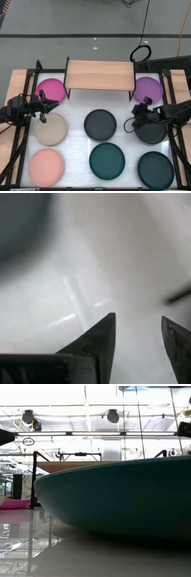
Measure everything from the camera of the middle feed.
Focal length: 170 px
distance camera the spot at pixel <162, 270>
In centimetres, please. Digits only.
22.1
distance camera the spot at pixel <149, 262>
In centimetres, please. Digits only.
22.1
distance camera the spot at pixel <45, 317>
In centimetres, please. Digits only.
17.2
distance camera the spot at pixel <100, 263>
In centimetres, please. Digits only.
20.6
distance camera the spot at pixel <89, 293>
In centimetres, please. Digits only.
18.9
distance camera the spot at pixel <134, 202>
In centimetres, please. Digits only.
25.5
